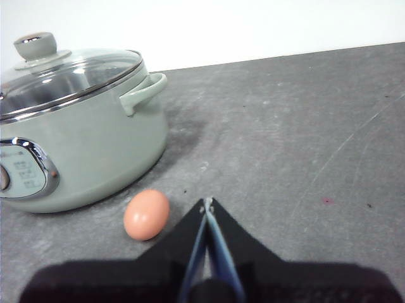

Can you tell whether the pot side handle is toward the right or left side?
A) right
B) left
B
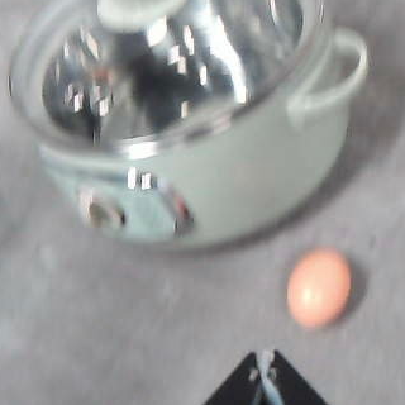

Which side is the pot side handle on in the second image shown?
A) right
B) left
A
